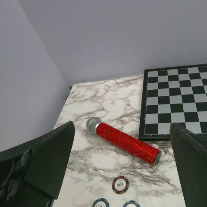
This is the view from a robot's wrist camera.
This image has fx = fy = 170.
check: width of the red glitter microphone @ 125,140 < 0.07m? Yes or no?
Yes
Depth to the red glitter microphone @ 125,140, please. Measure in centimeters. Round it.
43
